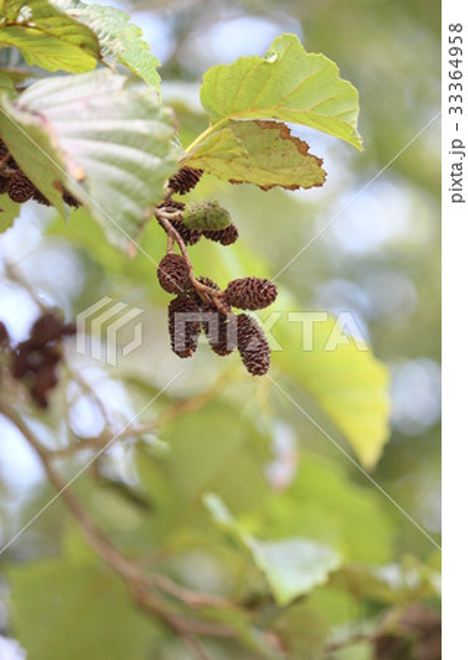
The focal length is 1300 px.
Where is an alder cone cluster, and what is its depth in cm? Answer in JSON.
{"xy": [209, 295], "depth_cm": 38.8}
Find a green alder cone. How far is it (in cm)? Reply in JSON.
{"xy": [206, 216], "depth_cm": 37.7}
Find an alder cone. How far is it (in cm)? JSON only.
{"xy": [253, 346], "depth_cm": 39.0}
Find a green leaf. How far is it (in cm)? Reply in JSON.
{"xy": [283, 91], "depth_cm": 39.1}
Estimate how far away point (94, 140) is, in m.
0.345
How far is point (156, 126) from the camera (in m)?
0.346
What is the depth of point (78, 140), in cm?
34.4
